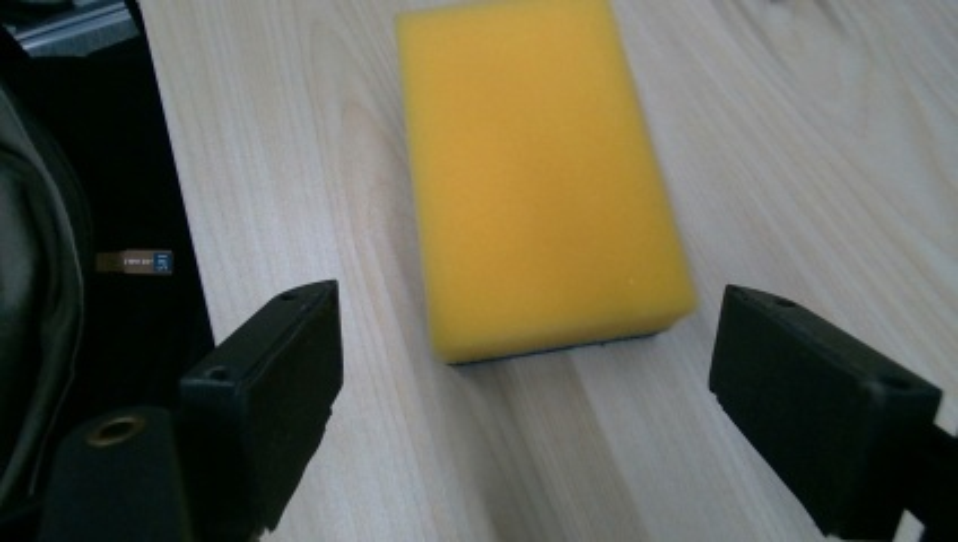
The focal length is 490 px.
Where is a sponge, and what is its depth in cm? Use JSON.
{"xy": [538, 170], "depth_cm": 13.7}
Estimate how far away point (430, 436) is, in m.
0.15
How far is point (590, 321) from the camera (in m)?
0.12
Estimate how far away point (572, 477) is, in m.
0.14
